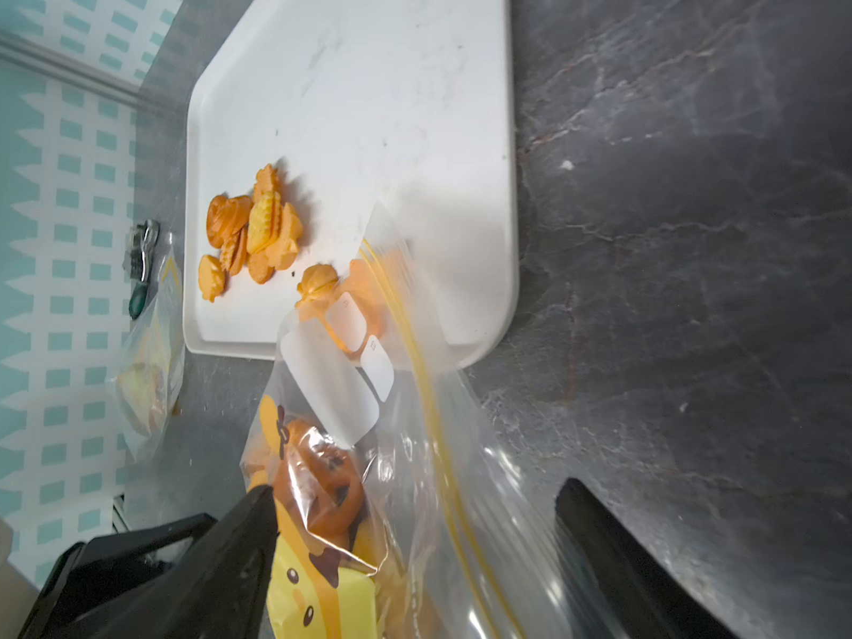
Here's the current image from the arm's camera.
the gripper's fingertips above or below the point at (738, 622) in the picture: Above
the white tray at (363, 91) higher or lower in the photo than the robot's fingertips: Higher
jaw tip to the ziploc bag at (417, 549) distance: 72 millimetres
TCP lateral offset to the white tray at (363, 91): Left: 30 millimetres
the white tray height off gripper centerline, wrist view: Up: 101 millimetres
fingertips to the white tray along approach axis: 185 millimetres
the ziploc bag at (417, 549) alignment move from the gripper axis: Right: 2 millimetres, then down: 65 millimetres
